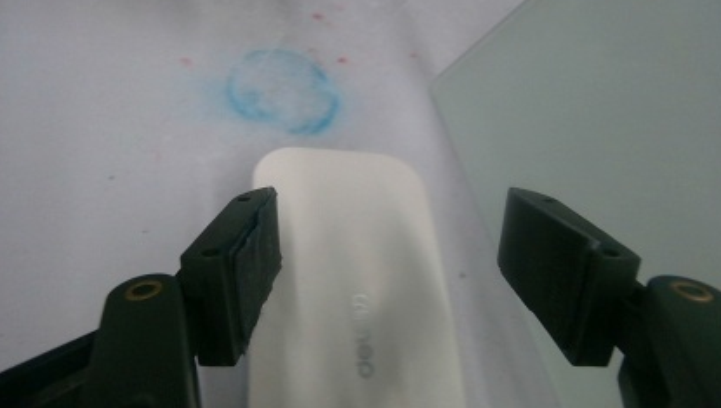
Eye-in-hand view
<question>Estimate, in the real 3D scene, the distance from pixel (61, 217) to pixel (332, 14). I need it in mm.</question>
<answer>Estimated: 152 millimetres.</answer>
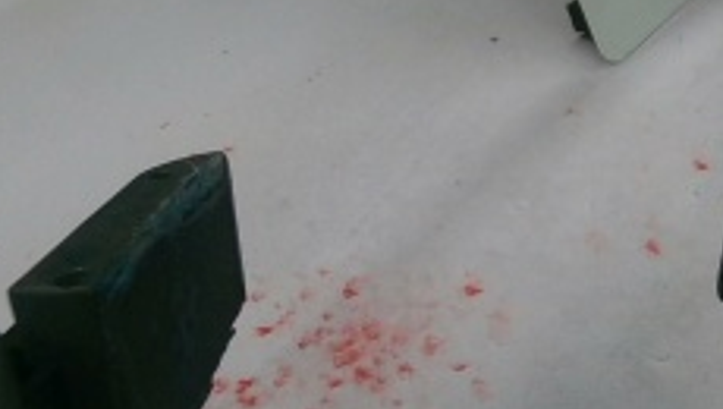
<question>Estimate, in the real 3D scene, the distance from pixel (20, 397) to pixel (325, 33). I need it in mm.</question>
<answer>Estimated: 205 millimetres.</answer>
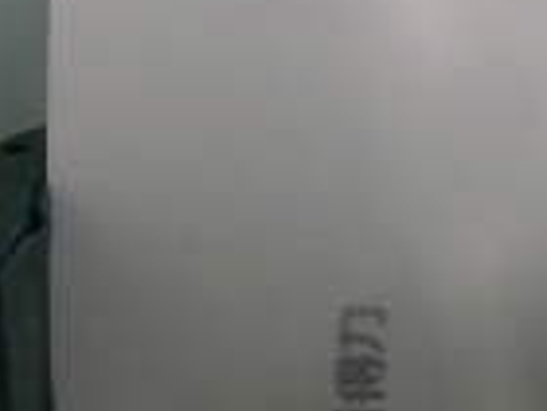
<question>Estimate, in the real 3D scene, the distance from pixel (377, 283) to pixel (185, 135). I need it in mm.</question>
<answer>Estimated: 23 millimetres.</answer>
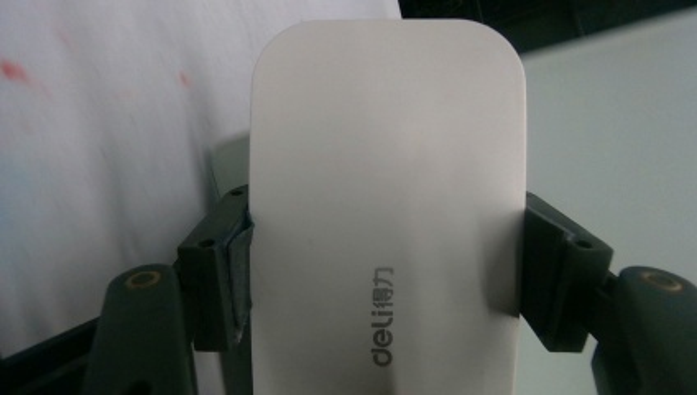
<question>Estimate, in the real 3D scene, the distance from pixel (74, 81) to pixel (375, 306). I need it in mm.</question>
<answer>Estimated: 86 millimetres.</answer>
